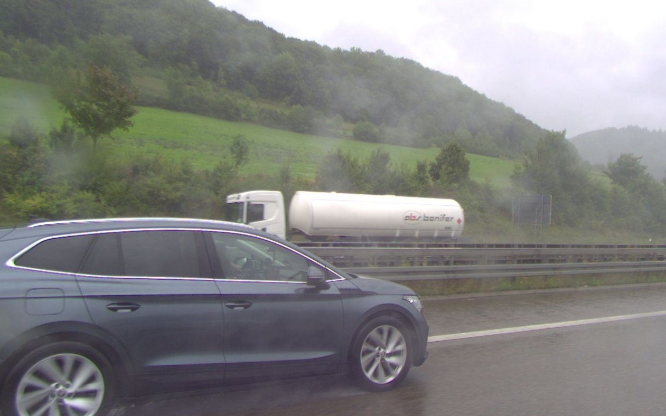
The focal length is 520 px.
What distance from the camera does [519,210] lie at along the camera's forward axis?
1864 inches

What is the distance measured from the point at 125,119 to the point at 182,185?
358 inches

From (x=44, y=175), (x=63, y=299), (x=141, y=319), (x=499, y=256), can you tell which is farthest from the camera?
(x=44, y=175)

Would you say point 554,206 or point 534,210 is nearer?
point 534,210

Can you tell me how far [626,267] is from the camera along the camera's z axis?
17.4 meters

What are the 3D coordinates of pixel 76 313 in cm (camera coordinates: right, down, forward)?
(-182, 73, 373)

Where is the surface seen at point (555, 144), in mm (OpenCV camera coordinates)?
(24855, -6731, 57488)

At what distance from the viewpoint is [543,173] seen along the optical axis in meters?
54.2

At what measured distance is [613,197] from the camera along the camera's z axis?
60872 millimetres

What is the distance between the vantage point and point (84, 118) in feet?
119

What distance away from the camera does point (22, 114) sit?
32.4m

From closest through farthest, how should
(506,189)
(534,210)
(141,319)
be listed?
(141,319), (534,210), (506,189)

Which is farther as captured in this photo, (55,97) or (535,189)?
(535,189)

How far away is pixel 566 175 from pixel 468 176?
13.1 m

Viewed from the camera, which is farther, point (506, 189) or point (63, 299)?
point (506, 189)

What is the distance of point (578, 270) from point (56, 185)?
1075 inches

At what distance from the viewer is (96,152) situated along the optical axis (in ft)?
107

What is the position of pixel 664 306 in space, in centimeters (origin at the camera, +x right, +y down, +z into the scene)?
(701, 201, 1071)

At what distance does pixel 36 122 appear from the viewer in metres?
33.5

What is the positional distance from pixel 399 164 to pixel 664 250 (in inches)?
1071

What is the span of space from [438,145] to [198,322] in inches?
1959

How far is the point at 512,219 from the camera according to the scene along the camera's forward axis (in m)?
50.0

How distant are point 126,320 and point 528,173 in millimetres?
55890
